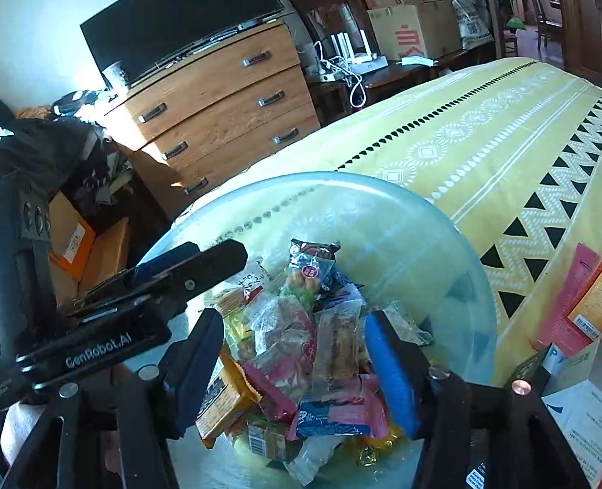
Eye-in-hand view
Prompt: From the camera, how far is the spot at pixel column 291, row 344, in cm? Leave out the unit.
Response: 23.4

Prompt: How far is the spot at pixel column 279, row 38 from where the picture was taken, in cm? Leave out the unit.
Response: 89.9

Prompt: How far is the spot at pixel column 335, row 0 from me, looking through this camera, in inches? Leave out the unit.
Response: 45.6

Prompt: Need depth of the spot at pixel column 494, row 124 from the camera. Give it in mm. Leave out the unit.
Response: 487

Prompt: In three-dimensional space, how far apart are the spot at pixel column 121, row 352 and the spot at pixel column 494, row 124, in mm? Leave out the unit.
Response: 691

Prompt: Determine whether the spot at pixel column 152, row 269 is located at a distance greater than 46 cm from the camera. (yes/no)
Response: no

